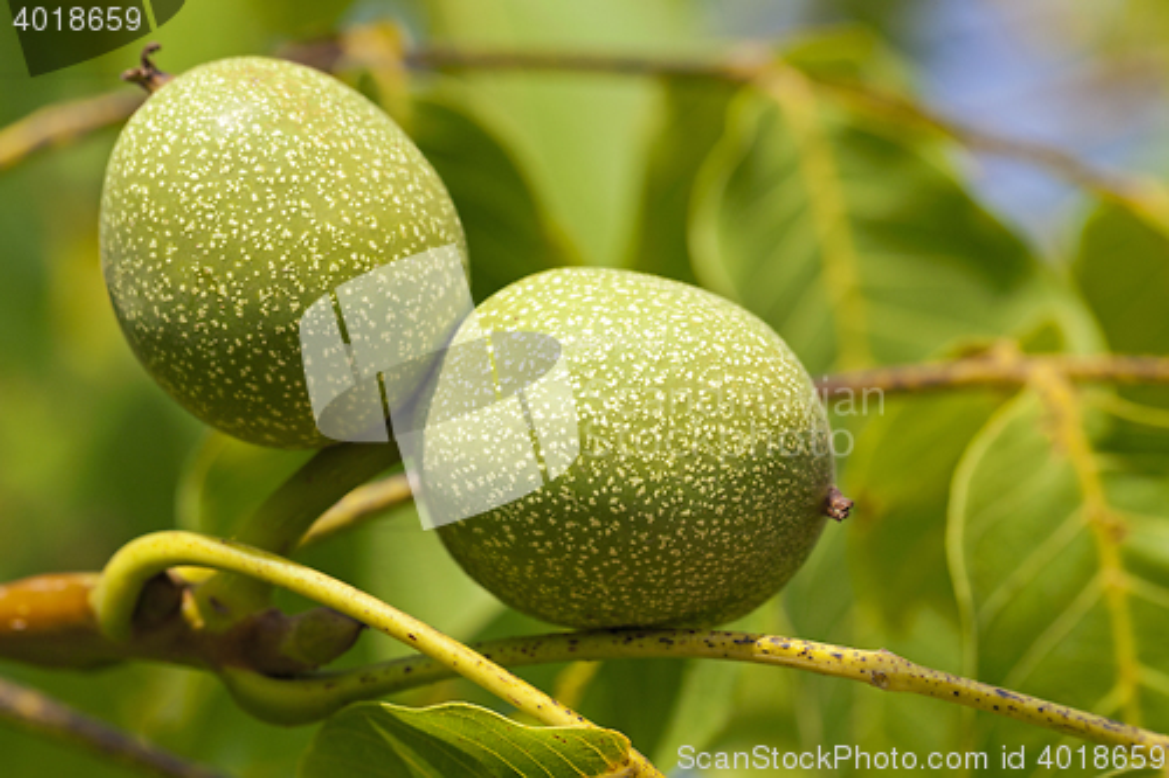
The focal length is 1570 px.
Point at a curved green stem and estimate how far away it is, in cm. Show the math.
Position in the image: (319, 592)
Endpoints: (118, 554), (655, 774)
Size in the image = sqrt((655 - 118)^2 + (774 - 554)^2) = 580 px
Actual size: about 6.4 cm
Depth = focal length * actual size / size in the image = 1570 * 6.4 / 580 = 17.3 cm
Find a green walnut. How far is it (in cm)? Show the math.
Position in the image: (658, 461)
Endpoints: (630, 624), (686, 288)
Size in the image = sqrt((686 - 630)^2 + (624 - 288)^2) = 341 px
Actual size: about 3.8 cm
Depth = focal length * actual size / size in the image = 1570 * 3.8 / 341 = 17.5 cm
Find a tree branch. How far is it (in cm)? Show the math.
Position in the image: (291, 524)
Endpoints: (204, 617), (363, 445)
Size in the image = sqrt((363 - 204)^2 + (617 - 445)^2) = 234 px
Actual size: about 2.8 cm
Depth = focal length * actual size / size in the image = 1570 * 2.8 / 234 = 18.8 cm
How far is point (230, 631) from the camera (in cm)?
19.1
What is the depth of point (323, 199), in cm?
17.7
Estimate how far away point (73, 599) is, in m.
0.197
